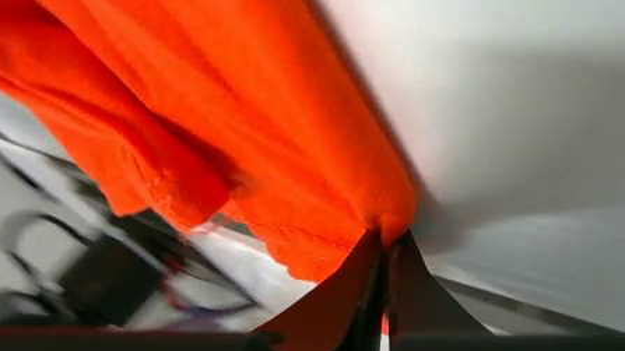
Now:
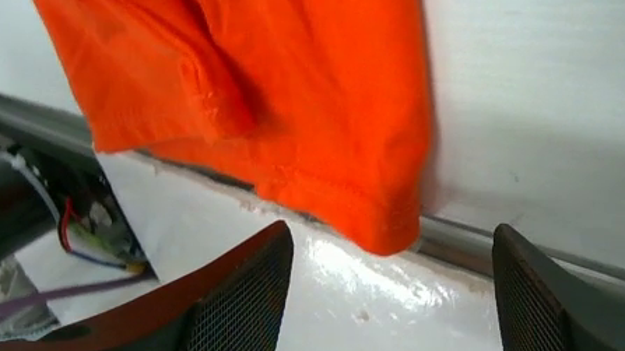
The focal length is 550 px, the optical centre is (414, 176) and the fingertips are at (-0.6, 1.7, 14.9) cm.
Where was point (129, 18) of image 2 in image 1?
[44, 105]
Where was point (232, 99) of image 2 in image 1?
[189, 173]
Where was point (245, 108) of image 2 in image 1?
[212, 174]
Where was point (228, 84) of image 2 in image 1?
[180, 157]
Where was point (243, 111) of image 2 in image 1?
[211, 178]
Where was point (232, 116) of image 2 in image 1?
[192, 198]
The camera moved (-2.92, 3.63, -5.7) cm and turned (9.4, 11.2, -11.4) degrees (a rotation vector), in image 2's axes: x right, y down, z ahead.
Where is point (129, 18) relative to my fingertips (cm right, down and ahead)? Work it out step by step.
In image 1: (44, 105)
Lens distortion: small
Without the rotation = (44, 105) rotated by (-9.4, -11.2, 11.4) degrees = (-110, 97)
Disparity in x = -110 - 129 = -239 px
Pixels from centre = -110 - 414 = -524 px
Depth = (focal length · move right - pixels from centre · move ahead) / disparity = (550 · (-2.92) - (-524) · (-5.7)) / (-239) = (-1606 - 2986.8) / (-239) = -4592.8 / (-239) = 19.2 cm
Right of the camera ≈ -10.1 cm
Down from the camera ≈ -5.6 cm
Offset = (right, down, depth) - fingertips = (-10.1, -5.6, 19.2) - (-0.6, 1.7, 14.9) = (-9.5, -7.3, 4.3) cm
If I closed now, would that point be between the fingertips? no
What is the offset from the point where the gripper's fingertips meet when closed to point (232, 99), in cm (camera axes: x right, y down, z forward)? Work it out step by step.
In image 1: (189, 173)
Lens distortion: small
Without the rotation = (189, 173) rotated by (-9.4, -11.2, 11.4) degrees = (46, 207)
Disparity in x = 46 - 232 = -186 px
Pixels from centre = 46 - 414 = -368 px
Depth = (focal length · move right - pixels from centre · move ahead) / disparity = (550 · (-2.92) - (-368) · (-5.7)) / (-186) = (-1606 - 2097.6) / (-186) = -3703.6 / (-186) = 19.9 cm
Right of the camera = (x - centre x) · depth / focal length = (232 - 414) · 19.9 / 550 = -6.6 cm
Down from the camera = (y - centre y) · depth / focal length = (99 - 176) · 19.9 / 550 = -2.8 cm
Offset = (right, down, depth) - fingertips = (-6.6, -2.8, 19.9) - (-0.6, 1.7, 14.9) = (-6.0, -4.5, 5.0) cm
If I closed now, would that point be between the fingertips? no
